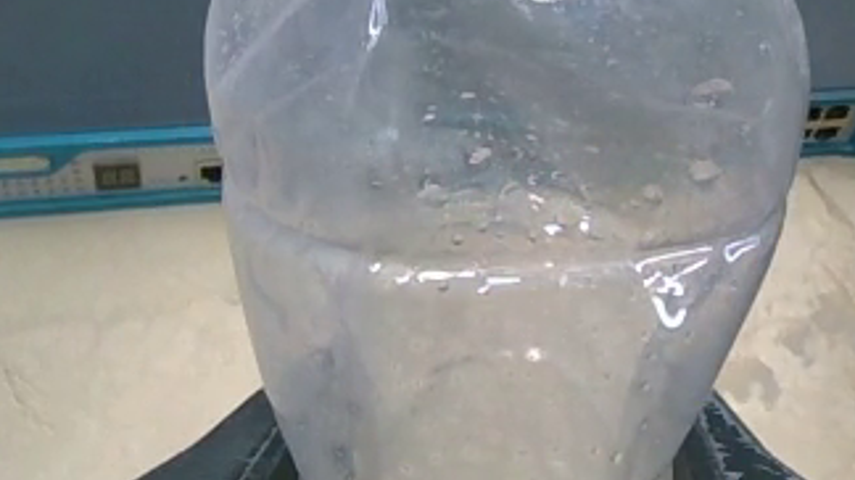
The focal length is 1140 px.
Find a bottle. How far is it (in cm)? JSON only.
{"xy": [510, 64], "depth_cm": 9.2}
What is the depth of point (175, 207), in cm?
44.4
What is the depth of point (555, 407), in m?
0.10
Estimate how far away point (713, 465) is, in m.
0.10
